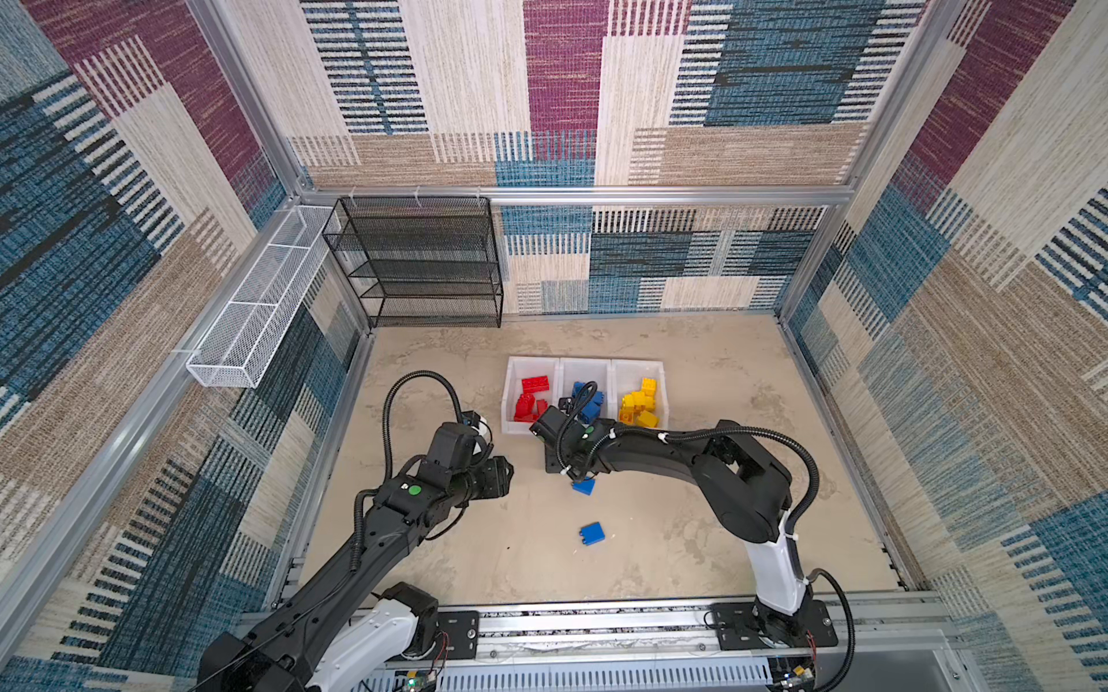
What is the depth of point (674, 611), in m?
0.783
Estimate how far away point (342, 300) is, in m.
1.153
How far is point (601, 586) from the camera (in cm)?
80.0
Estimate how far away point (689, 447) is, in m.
0.557
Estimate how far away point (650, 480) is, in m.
0.931
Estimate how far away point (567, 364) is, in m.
1.028
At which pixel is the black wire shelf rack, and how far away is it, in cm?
(412, 262), 111.8 cm
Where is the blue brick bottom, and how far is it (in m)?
(591, 534), 0.852 m
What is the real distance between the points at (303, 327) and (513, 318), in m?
0.527
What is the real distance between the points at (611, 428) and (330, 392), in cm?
78.0
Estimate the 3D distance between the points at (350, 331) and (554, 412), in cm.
73.7
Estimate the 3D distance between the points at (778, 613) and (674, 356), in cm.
62.8
